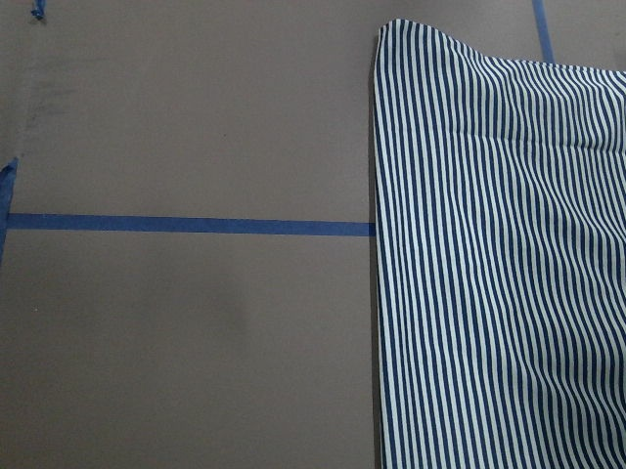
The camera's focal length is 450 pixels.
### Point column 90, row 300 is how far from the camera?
27.7 cm.

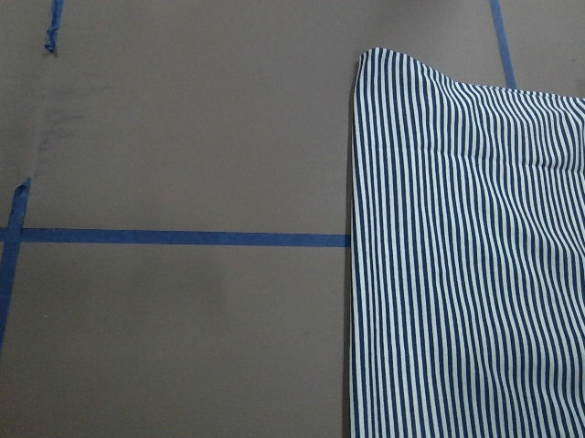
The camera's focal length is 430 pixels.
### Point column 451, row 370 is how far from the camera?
30.3 cm.

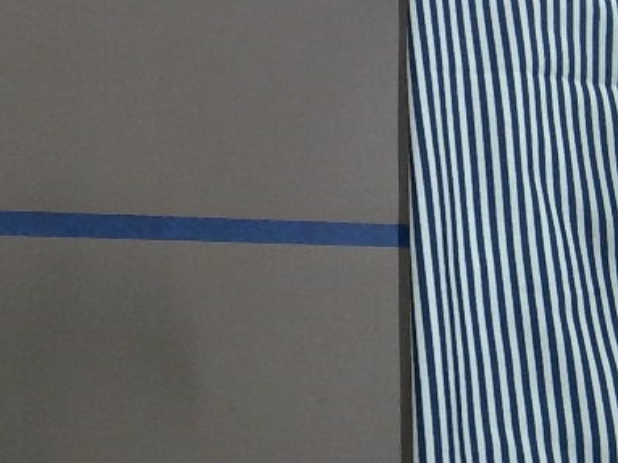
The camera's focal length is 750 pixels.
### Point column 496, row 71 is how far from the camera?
34.1 cm.

